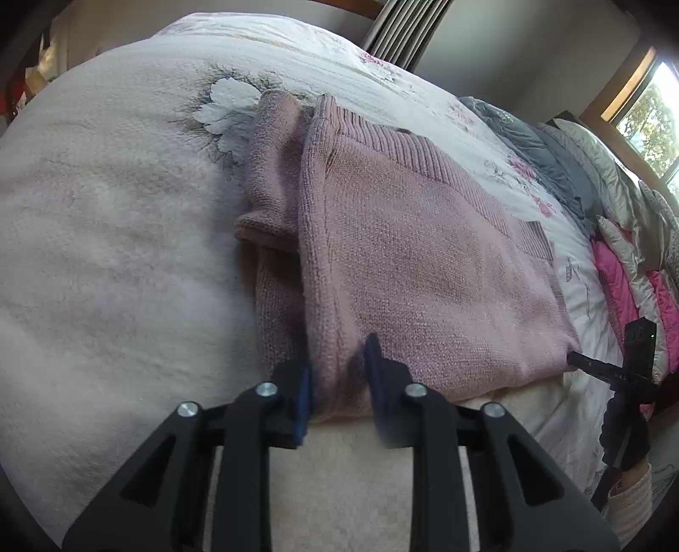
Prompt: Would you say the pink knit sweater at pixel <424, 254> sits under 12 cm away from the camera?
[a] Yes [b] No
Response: [b] No

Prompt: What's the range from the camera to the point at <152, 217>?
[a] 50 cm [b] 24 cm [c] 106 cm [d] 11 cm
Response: [d] 11 cm

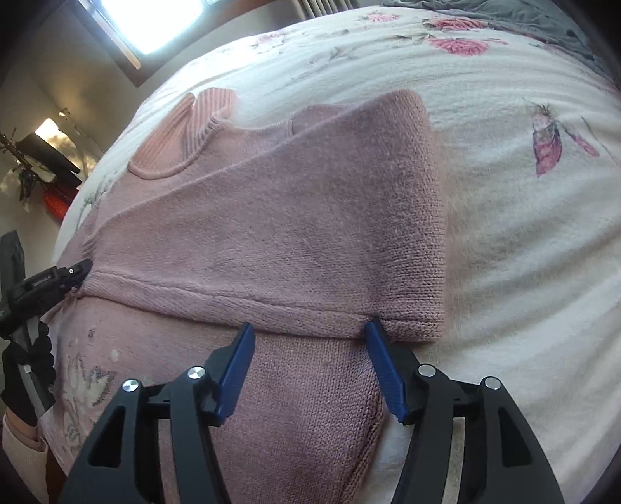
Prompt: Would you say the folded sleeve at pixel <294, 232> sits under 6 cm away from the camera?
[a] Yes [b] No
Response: [b] No

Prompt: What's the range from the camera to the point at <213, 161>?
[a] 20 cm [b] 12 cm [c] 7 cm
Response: [a] 20 cm

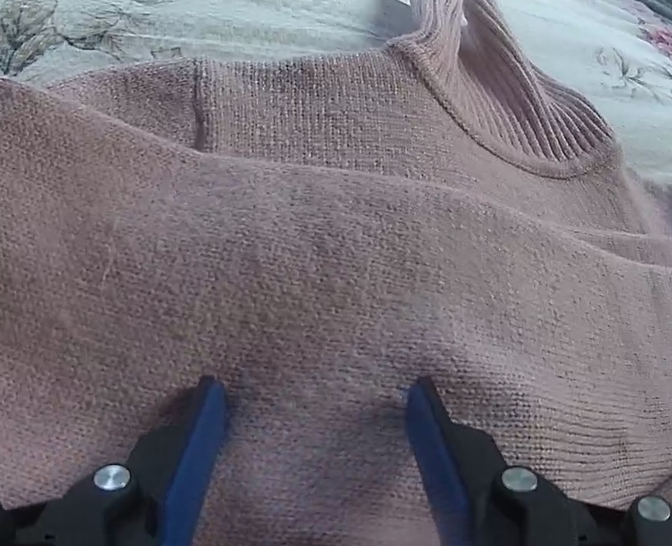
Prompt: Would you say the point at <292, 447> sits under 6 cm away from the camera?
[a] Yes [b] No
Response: [b] No

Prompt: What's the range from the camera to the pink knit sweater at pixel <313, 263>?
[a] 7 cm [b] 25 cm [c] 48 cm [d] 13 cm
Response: [d] 13 cm

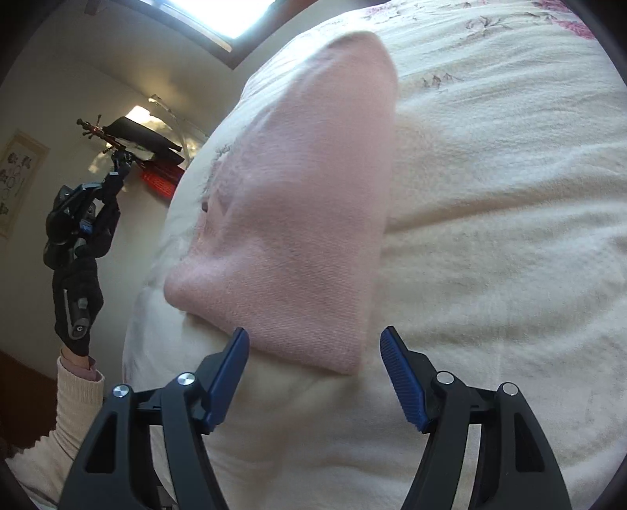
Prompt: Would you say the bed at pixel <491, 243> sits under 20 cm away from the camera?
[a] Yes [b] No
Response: [a] Yes

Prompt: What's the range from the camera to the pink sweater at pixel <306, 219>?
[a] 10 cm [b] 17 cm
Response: [b] 17 cm

